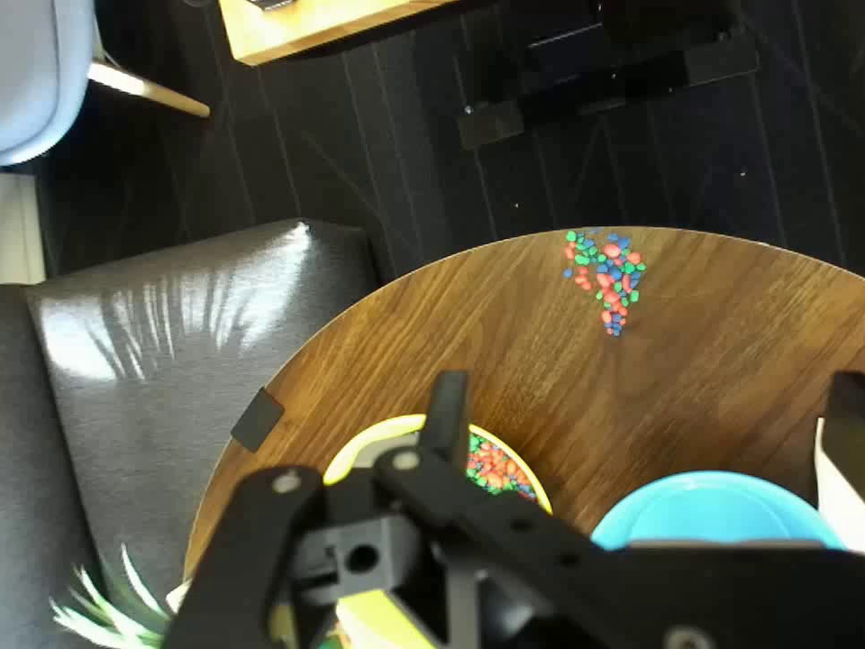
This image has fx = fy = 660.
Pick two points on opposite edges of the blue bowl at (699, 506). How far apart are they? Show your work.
Real span: about 12.1 cm
Edge pixels: (610, 510), (815, 510)
Span in the image = 815 - 610 = 205 px
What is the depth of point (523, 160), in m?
1.495
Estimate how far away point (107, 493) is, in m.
1.371
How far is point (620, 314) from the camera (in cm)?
46.7
